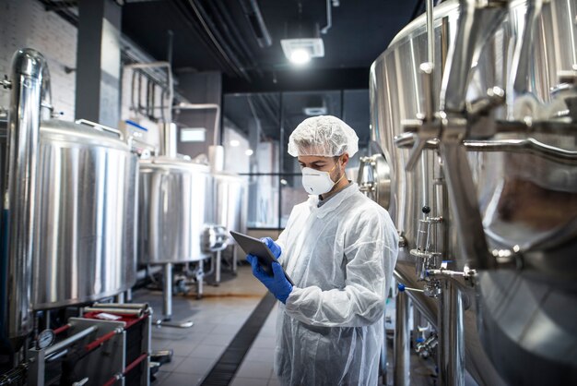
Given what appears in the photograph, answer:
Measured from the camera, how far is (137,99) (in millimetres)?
4719

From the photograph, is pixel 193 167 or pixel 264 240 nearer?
pixel 264 240

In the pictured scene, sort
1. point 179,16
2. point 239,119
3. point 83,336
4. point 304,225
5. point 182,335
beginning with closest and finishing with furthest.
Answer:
point 304,225
point 83,336
point 182,335
point 179,16
point 239,119

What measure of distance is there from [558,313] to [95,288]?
6.69 feet

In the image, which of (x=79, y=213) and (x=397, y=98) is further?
(x=79, y=213)

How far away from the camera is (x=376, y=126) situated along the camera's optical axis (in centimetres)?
154

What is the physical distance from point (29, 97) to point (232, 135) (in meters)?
6.43

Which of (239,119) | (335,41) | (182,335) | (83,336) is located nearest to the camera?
(83,336)

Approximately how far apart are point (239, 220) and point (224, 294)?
4.39ft

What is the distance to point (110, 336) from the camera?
5.12 ft

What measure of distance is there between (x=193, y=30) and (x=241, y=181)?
2161 millimetres

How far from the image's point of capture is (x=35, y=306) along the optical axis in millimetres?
1681

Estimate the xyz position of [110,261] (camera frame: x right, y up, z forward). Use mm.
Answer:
(-1029, -396, 1978)

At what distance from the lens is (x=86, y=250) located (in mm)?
1845

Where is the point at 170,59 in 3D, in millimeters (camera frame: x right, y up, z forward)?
(-1678, 1887, 4855)

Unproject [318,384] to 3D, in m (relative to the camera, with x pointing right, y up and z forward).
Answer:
(0.09, -0.60, 1.07)

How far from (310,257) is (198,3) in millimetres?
2976

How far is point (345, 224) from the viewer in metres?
1.09

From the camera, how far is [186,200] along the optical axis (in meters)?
3.22

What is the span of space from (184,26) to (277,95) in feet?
9.51

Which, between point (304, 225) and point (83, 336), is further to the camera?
point (83, 336)

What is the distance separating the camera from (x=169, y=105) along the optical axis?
4254mm

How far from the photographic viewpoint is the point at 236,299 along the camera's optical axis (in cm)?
393
